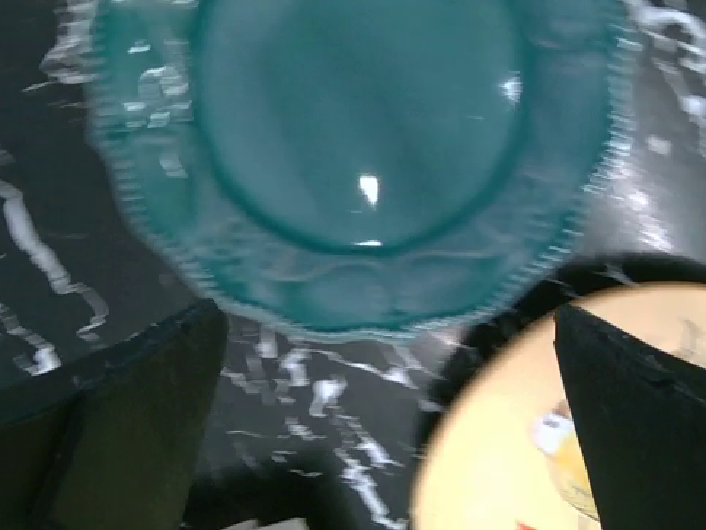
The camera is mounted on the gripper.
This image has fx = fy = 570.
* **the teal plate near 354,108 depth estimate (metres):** 0.227
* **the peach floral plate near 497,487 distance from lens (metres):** 0.258
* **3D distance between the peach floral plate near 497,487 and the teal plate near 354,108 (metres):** 0.180
